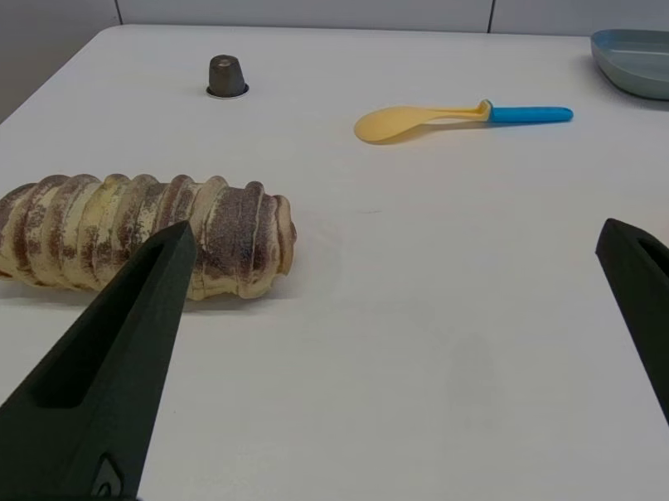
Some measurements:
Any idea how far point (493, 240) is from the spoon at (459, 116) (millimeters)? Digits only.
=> 139
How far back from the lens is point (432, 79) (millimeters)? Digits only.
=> 481
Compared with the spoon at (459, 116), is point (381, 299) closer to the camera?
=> Yes.
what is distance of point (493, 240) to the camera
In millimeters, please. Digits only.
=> 303
